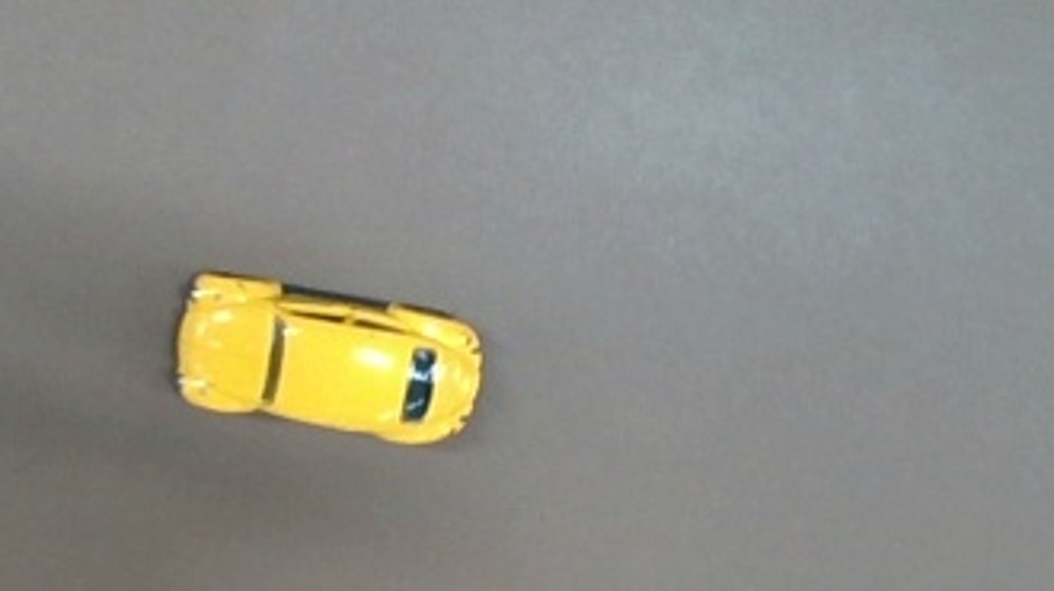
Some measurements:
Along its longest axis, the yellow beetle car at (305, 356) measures 10.2 cm.
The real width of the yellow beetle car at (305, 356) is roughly 4.3 cm.
